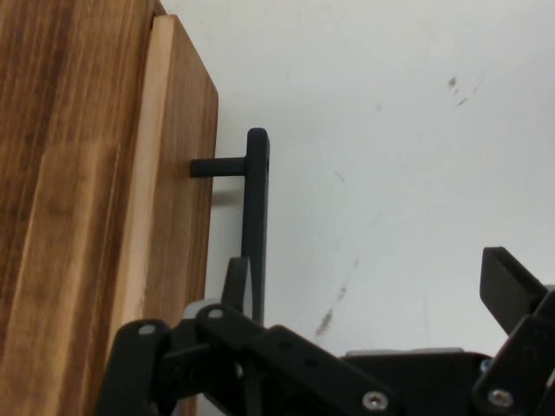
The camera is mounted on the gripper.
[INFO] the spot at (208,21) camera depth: 0.500m.
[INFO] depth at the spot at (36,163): 0.311m.
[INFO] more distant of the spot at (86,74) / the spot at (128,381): The spot at (86,74).
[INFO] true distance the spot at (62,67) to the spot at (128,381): 0.277m.
